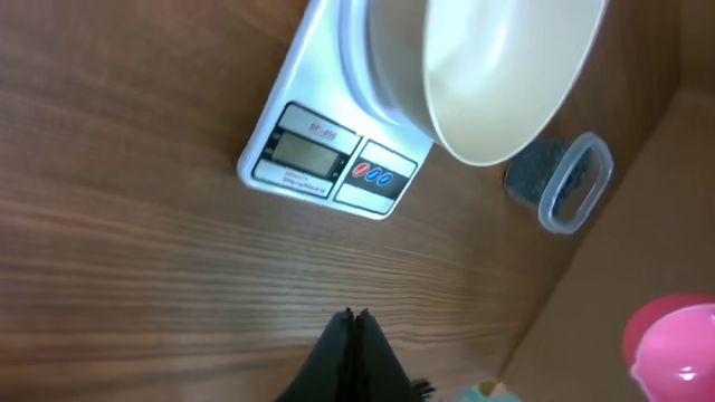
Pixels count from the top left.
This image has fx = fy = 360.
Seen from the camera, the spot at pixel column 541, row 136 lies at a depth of 48 centimeters.
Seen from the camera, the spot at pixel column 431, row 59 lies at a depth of 25 centimeters.
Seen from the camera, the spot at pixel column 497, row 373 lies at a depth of 86 centimeters.
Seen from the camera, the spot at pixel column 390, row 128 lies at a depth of 28 centimeters.
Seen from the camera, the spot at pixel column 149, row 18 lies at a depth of 18 centimeters.
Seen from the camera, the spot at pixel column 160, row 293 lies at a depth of 24 centimeters.
